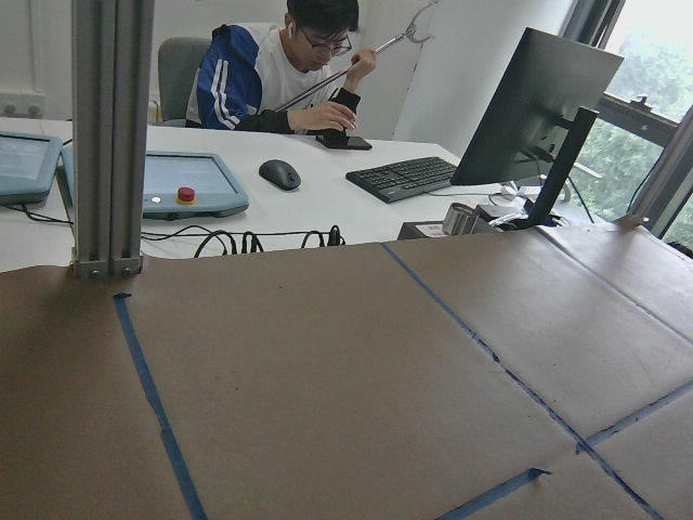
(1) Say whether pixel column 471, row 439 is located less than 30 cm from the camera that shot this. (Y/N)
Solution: N.
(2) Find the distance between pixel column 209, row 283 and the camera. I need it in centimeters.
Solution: 59.6 cm.
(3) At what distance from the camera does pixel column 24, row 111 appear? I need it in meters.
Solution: 2.051 m.
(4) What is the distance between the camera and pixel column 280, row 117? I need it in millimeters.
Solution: 1410 mm.
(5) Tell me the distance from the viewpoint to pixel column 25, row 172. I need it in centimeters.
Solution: 81.4 cm.
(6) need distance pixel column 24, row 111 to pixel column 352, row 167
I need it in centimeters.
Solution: 156.4 cm.
